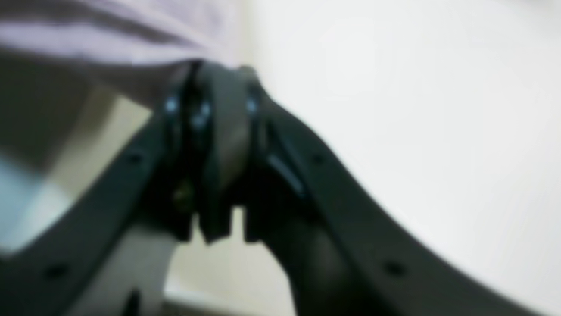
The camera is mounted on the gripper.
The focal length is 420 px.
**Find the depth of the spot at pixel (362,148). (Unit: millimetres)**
about 229 millimetres

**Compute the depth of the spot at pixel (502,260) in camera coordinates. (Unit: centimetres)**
about 24.0 centimetres

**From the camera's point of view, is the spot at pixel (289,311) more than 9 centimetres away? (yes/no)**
yes

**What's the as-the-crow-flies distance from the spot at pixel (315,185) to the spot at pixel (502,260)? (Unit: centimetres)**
about 20.2 centimetres

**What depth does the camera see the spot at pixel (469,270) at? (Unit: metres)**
about 0.233 metres

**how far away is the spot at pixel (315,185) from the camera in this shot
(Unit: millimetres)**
about 78 millimetres

